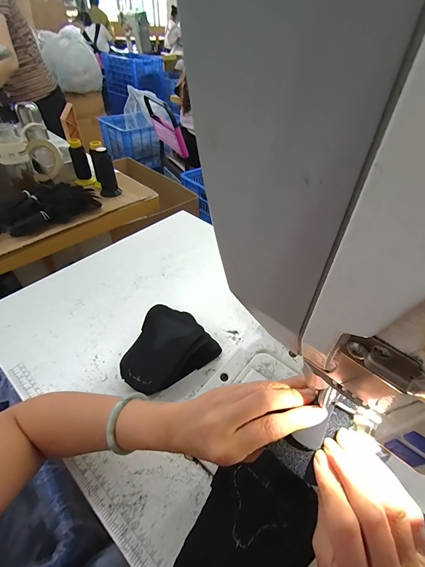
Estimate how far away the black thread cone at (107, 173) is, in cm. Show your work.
Opposite edges: (95, 141), (112, 197)
True size ~ 16.6 cm
Size in pixels = sqrt((112 - 95)**2 + (197 - 141)**2) = 59 px
Focal length ~ 280 px
Distance = focal length * true size / size in pixels = 280 * 16.6 / 59 = 78.8 cm
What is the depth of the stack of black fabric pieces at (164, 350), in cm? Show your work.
Opposite edges: (128, 385), (196, 321)
True size ~ 14.8 cm
Size in pixels = sqrt((196 - 128)**2 + (385 - 321)**2) = 93 px
Distance = focal length * true size / size in pixels = 280 * 14.8 / 93 = 44.6 cm
